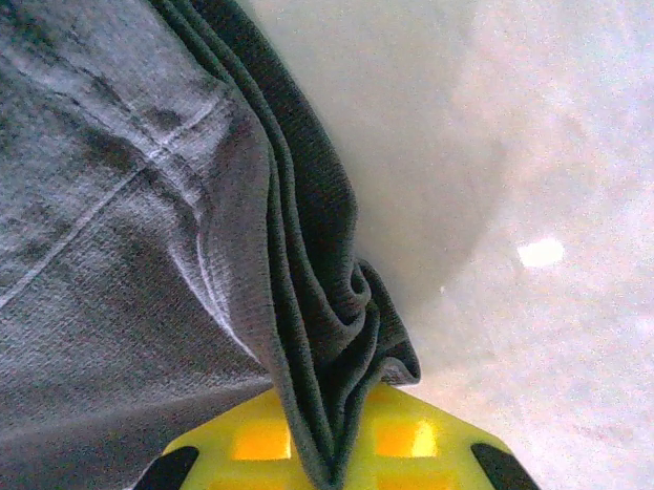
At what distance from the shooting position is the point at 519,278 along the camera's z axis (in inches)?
3.22

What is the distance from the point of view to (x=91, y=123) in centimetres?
7.4

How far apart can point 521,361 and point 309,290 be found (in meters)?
0.052

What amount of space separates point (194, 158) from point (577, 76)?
65 millimetres

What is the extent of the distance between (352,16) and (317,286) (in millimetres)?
46

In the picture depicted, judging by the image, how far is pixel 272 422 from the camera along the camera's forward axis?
0.070 meters

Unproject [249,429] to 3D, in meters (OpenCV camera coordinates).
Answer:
(-0.013, 0.031, 0.069)

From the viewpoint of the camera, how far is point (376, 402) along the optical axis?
7.7 centimetres

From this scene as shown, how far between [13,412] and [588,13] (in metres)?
0.142

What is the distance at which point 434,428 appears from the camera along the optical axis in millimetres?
67

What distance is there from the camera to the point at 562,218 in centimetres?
7.5

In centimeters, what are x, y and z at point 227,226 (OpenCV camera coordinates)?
(-1.8, -0.3, 7.6)

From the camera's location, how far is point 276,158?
7.2cm

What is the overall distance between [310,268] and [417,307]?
26 mm

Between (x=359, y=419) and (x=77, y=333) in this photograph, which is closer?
(x=359, y=419)

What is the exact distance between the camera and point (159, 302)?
8.8cm

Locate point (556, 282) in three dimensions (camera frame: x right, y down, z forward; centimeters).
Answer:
(4.6, 0.7, 8.1)

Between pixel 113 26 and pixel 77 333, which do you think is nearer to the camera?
pixel 113 26

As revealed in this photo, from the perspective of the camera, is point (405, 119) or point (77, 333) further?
point (77, 333)

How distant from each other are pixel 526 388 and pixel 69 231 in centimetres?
10.5

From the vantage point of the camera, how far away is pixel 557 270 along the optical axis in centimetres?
8.0
